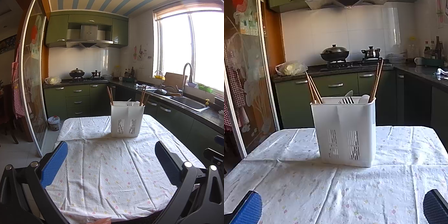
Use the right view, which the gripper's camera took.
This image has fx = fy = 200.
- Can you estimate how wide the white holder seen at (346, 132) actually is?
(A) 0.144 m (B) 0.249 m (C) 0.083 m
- A
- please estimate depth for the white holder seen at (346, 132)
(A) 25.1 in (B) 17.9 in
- B
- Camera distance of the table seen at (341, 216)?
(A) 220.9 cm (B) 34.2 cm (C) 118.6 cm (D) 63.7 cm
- B
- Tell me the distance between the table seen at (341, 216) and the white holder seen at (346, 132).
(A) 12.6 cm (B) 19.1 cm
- B
